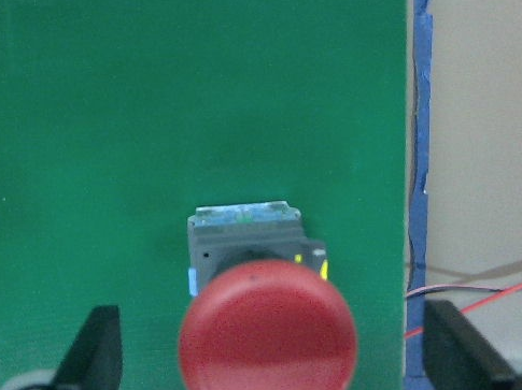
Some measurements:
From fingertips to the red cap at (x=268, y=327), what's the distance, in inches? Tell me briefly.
The separation between the fingertips and the red cap at (x=268, y=327) measures 0.6 inches.
